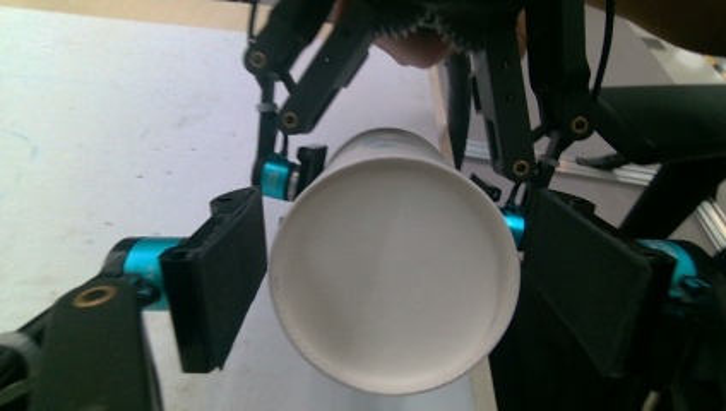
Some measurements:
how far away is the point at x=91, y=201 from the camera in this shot approx. 248 mm
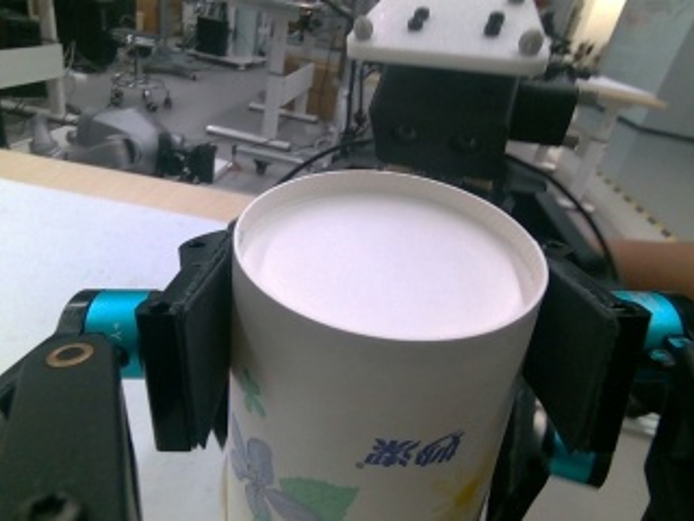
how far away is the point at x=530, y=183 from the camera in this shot approx. 162 mm
